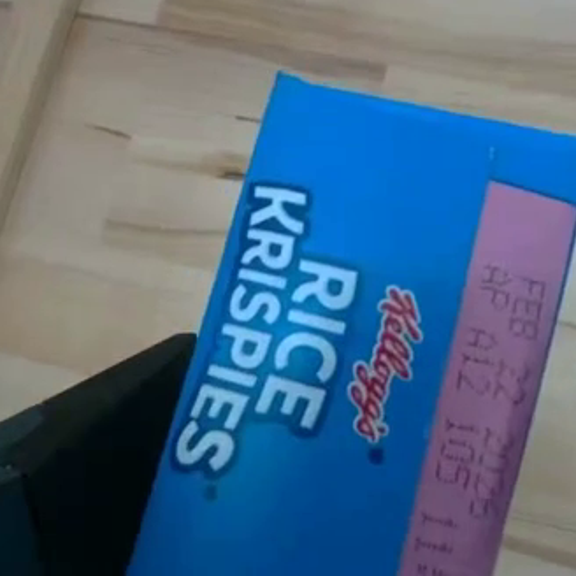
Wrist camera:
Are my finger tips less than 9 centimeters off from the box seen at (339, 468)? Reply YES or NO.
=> YES
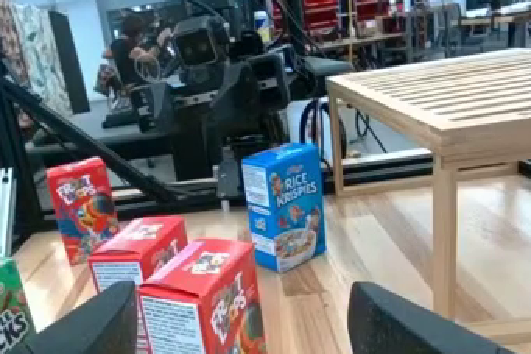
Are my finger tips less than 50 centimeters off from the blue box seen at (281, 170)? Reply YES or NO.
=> YES
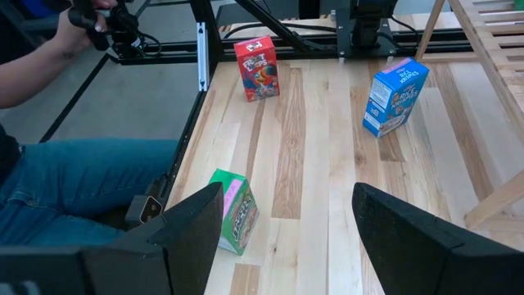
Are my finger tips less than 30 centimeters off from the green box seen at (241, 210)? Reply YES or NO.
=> YES
